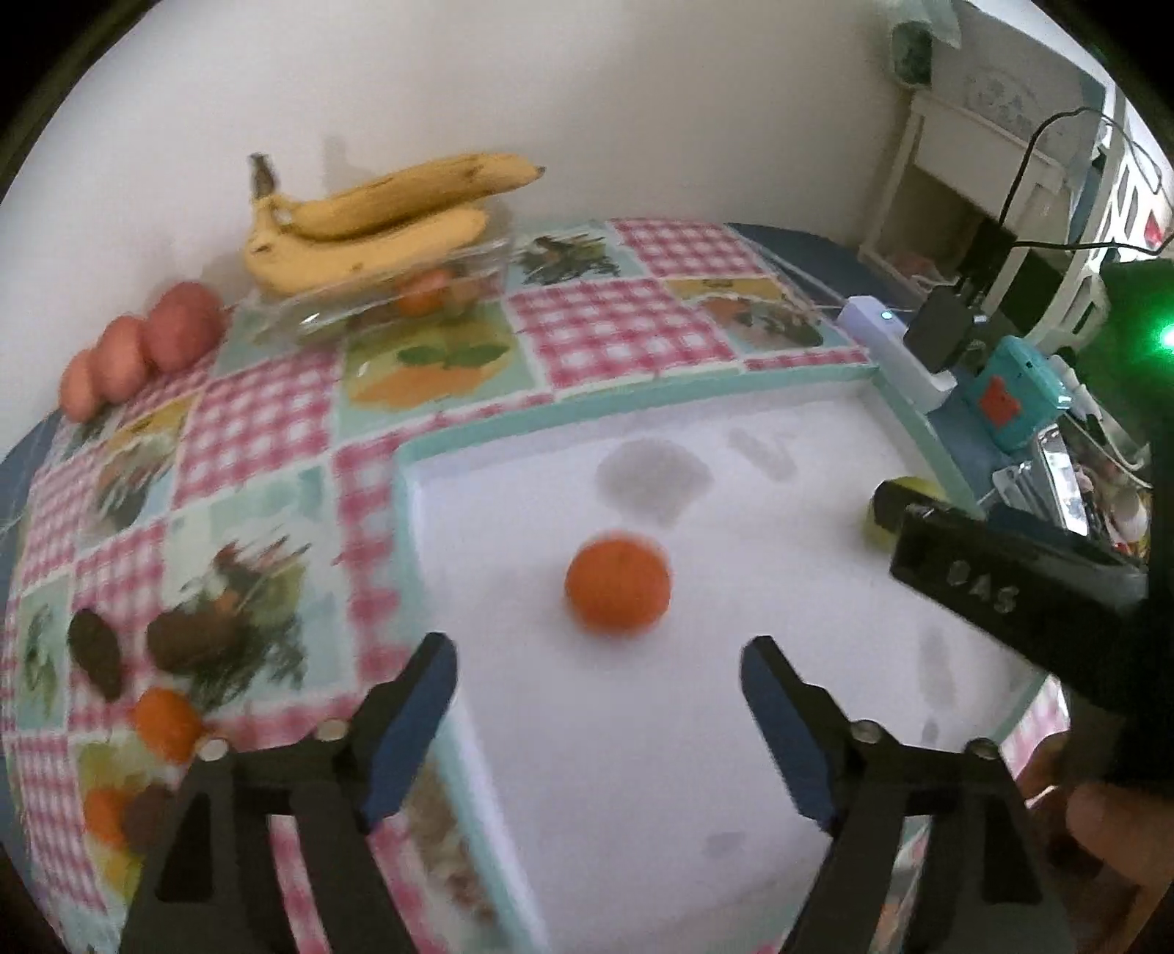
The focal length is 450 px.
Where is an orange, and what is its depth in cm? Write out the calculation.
Position in the image: (617, 581)
Edges: (565, 585), (671, 585)
Span in the image = 671 - 565 = 106 px
Actual span ~ 3.7 cm
Depth = focal length * actual span / span in the image = 450 * 3.7 / 106 = 15.7 cm
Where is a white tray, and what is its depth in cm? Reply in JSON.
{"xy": [625, 809], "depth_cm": 13.9}
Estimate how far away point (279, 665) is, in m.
0.15
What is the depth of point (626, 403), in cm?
20.7
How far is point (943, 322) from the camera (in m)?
0.23
